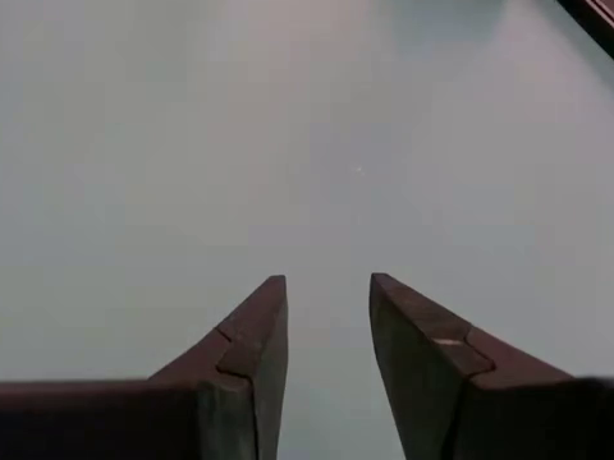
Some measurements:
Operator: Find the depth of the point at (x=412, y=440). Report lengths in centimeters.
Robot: 8.0 centimeters
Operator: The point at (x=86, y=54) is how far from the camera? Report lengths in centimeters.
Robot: 23.1 centimeters
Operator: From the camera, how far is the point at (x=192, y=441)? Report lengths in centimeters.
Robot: 3.6 centimeters
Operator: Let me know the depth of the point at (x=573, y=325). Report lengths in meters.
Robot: 0.198 meters
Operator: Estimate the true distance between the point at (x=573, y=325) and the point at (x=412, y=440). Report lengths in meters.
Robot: 0.157 meters
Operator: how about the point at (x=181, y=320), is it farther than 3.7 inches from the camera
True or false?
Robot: true
